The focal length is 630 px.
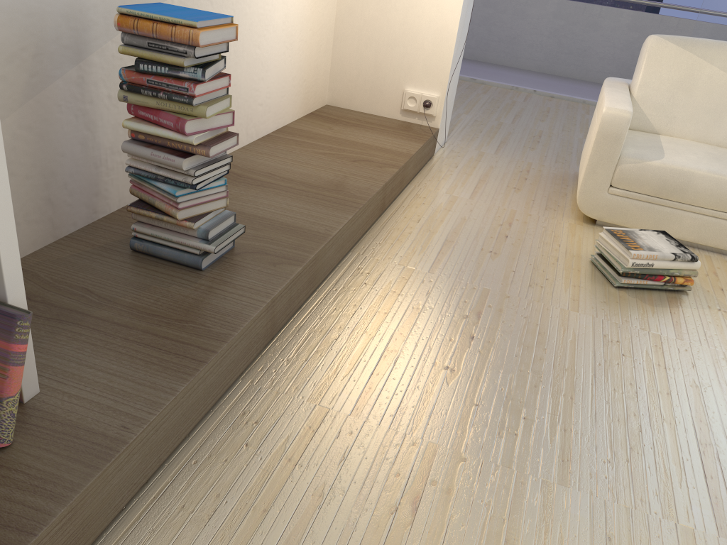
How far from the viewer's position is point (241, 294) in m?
1.78

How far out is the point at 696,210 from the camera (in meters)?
2.88

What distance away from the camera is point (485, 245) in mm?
2687

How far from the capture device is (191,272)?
185cm

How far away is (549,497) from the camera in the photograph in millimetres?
1473

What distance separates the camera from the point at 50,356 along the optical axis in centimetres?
144

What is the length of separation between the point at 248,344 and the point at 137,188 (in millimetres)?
613

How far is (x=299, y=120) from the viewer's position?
11.3 ft

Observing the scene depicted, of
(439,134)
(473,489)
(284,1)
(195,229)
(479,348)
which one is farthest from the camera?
(439,134)

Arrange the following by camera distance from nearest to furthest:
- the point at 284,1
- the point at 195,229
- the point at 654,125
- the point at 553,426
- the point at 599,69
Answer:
the point at 553,426
the point at 195,229
the point at 284,1
the point at 654,125
the point at 599,69

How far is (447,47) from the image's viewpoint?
3473 mm

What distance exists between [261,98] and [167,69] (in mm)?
1370

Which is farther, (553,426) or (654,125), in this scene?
(654,125)

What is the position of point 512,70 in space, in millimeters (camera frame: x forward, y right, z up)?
(6678, 1578, 2142)

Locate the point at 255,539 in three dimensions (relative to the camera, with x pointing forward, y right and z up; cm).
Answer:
(127, -22, -54)

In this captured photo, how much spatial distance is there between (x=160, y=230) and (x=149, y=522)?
2.91 feet

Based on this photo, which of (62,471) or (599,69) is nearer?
(62,471)

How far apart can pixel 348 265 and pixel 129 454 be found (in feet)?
4.12

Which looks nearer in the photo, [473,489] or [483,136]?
[473,489]

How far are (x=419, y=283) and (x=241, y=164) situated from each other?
969 millimetres

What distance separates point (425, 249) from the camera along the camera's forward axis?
258 centimetres

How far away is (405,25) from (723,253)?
2.01m

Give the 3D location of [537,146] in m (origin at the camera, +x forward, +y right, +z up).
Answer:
(4.23, 1.17, 0.85)
